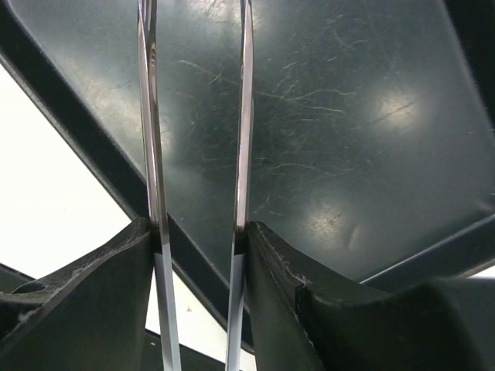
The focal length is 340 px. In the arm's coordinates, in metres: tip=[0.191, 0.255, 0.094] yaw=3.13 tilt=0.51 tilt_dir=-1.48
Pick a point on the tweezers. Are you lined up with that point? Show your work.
Tweezers: pixel (165, 293)
Going straight down, the gripper lands at: (206, 165)
Error right in the image ≈ -0.012 m
Error up in the image ≈ -0.017 m
Image right, in the arm's axes = (cos(yaw), sin(yaw)) = (cos(3.13), sin(3.13)) = (-1.000, 0.012)
Image up, in the arm's axes = (-sin(yaw), cos(yaw)) = (-0.012, -1.000)
Move = error right * image right + error up * image up = -0.012 * (-1.000, 0.012) + (-0.017) * (-0.012, -1.000) = (0.012, 0.017) m
Goal = tip + move = (0.191, 0.255) + (0.012, 0.017) = (0.203, 0.272) m
Length of the move = sqrt(0.012^2 + 0.017^2) = 0.021 m
Lined up (within 0.02 m)? 0.021 >= 0.02, so no
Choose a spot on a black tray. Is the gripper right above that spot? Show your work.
Black tray: pixel (392, 179)
Going straight down, the gripper lands at: (206, 165)
Error right in the image ≈ 0.129 m
Error up in the image ≈ -0.008 m
Image right, in the arm's axes = (cos(yaw), sin(yaw)) = (cos(3.13), sin(3.13)) = (-1.000, 0.012)
Image up, in the arm's axes = (-sin(yaw), cos(yaw)) = (-0.012, -1.000)
Move = error right * image right + error up * image up = 0.129 * (-1.000, 0.012) + (-0.008) * (-0.012, -1.000) = (-0.129, 0.010) m
Goal = tip + move = (0.191, 0.255) + (-0.129, 0.010) = (0.062, 0.265) m
Length of the move = sqrt((-0.129)^2 + 0.010^2) = 0.129 m
Lined up (within 0.02 m)? 0.129 >= 0.02, so no
